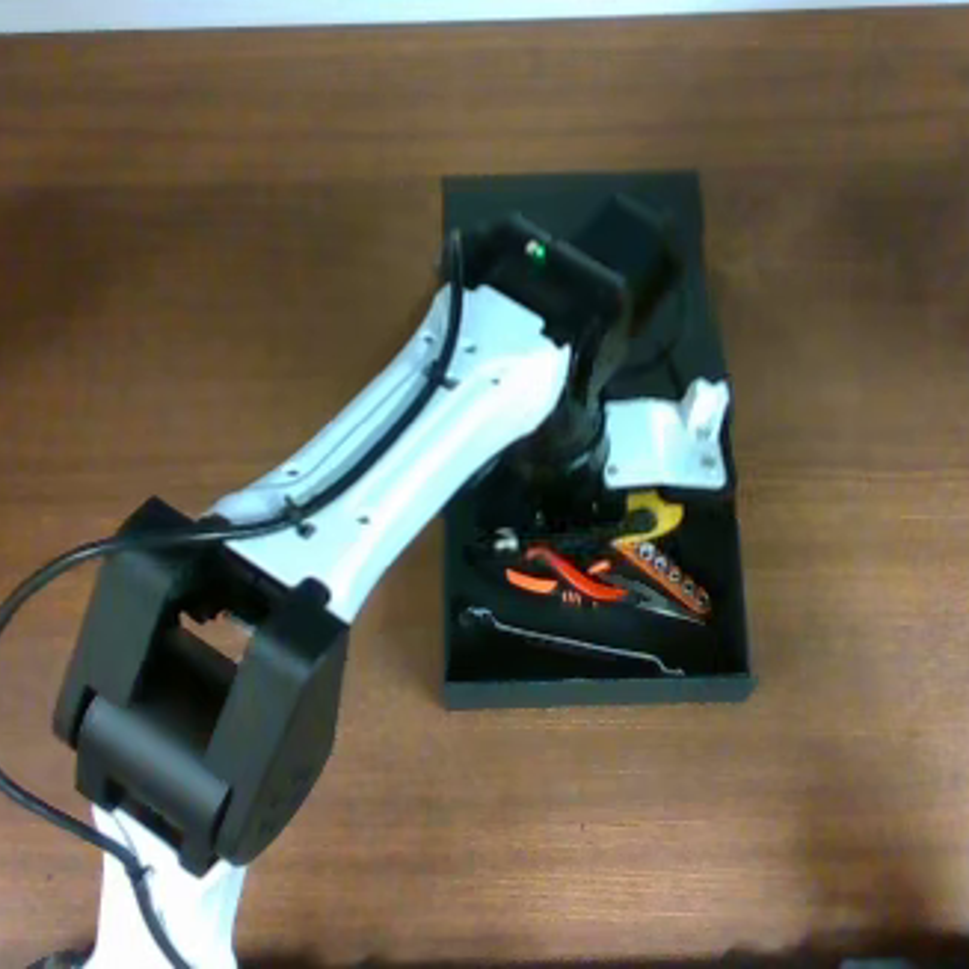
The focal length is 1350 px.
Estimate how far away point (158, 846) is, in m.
0.539
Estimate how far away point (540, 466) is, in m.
0.725
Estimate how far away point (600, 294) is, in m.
0.604
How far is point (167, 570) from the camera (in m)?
0.478
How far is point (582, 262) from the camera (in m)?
0.616
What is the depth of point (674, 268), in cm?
72.0
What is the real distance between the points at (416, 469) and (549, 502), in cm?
23.6
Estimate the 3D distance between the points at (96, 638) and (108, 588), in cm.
2.3
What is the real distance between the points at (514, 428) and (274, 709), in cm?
17.8
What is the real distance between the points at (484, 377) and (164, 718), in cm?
18.5
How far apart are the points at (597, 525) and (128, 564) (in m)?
0.318
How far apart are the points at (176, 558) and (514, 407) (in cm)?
16.5
